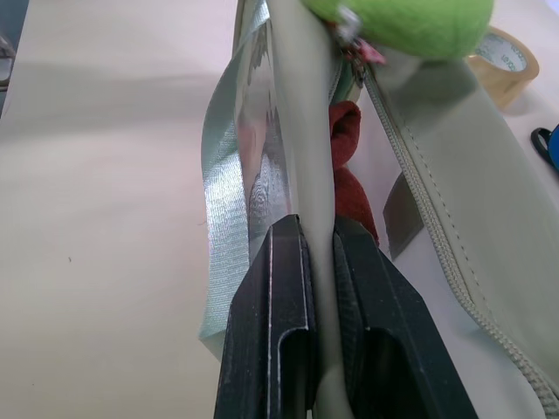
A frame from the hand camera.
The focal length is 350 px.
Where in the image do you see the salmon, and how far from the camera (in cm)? I can't see the salmon here.
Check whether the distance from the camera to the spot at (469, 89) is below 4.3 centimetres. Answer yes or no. No.
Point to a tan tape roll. (506, 57)
